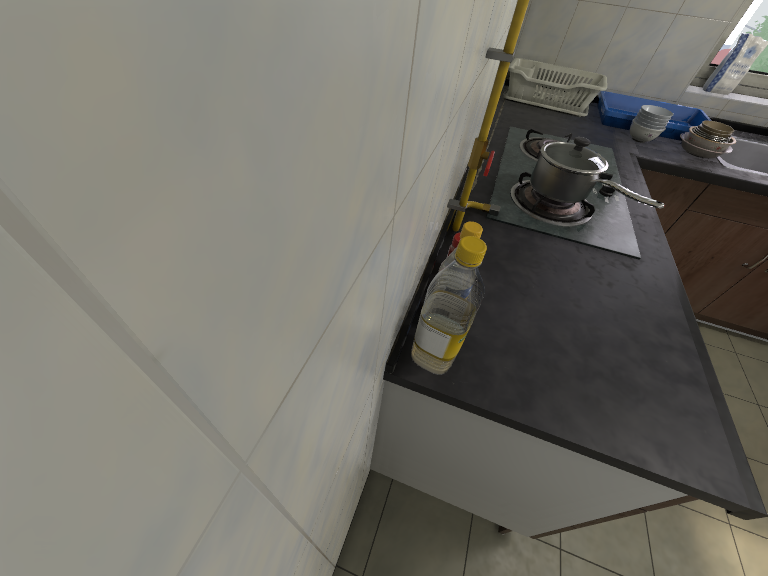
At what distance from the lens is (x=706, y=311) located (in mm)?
1729

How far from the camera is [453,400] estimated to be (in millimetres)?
581

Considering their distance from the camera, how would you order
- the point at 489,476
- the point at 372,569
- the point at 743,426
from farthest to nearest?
1. the point at 743,426
2. the point at 372,569
3. the point at 489,476

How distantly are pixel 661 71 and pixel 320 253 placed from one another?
2.217 meters

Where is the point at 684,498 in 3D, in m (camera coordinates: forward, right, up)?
(0.559, 0.513, -0.359)

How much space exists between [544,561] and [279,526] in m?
1.274

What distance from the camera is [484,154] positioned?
27.39 inches

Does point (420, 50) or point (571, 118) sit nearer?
point (420, 50)

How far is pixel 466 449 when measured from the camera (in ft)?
2.407

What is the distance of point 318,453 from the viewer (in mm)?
282

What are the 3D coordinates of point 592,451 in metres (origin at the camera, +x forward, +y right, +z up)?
(0.537, 0.341, -0.268)

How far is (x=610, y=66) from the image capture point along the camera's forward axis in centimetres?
162.4

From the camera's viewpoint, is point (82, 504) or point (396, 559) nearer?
point (82, 504)

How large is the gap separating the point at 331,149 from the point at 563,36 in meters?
2.094

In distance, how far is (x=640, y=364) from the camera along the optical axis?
65.1 centimetres

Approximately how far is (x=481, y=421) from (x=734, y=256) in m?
1.716

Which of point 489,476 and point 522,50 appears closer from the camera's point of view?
point 489,476

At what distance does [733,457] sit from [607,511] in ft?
0.890

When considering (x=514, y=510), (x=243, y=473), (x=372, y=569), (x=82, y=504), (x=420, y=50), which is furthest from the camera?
(x=372, y=569)

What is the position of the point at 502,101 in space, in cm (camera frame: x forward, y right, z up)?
(163.2, 59.0, 92.8)

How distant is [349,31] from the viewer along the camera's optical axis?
0.116 m

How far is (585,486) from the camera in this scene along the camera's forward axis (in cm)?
65.5
